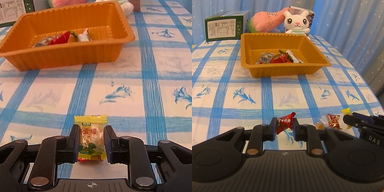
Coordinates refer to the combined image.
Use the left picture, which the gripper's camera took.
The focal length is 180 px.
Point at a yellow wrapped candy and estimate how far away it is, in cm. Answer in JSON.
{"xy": [91, 138], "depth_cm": 13.4}
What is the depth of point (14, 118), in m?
0.27
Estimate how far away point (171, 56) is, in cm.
34.8
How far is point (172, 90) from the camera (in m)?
0.28
